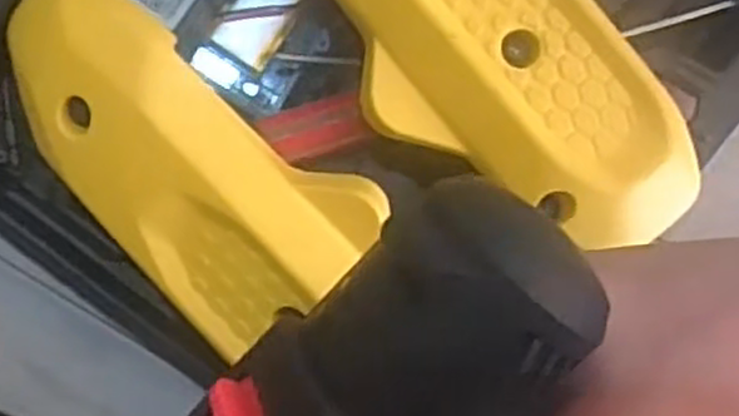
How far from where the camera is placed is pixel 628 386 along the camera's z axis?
20.0 centimetres

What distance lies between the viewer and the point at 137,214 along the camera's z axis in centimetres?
42.3

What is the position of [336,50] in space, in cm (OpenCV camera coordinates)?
(-1.7, -8.0, 46.4)

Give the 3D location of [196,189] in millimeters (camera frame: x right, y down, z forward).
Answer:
(-78, -8, 410)

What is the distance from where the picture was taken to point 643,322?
0.208 m

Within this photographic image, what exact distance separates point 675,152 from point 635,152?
1.9 cm

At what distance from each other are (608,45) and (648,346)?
0.237m

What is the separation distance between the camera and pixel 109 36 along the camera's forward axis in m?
0.417

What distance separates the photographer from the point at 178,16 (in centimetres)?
43.1

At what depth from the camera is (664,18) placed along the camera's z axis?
476 mm

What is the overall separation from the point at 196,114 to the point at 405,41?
3.92 inches

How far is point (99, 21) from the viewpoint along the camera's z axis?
1.376ft

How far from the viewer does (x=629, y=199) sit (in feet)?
1.351

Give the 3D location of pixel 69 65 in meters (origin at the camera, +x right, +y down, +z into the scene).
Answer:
(-0.140, -0.066, 0.419)

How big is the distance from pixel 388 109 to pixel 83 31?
147mm

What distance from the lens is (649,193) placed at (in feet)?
1.363
